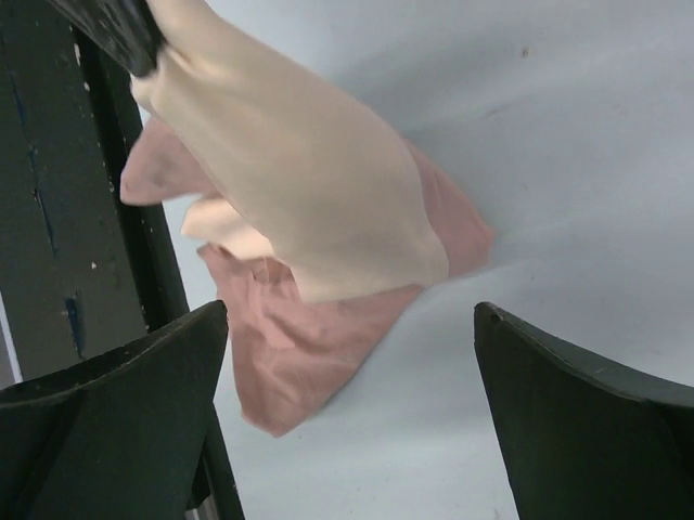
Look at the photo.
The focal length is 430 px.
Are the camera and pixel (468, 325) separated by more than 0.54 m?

Nope

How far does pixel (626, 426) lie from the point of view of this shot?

Approx. 0.066 m

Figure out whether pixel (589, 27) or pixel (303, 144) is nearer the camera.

Pixel (303, 144)

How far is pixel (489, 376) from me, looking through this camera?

Approx. 0.132 m

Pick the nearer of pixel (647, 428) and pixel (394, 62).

Pixel (647, 428)

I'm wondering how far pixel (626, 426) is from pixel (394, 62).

Approx. 0.240 m

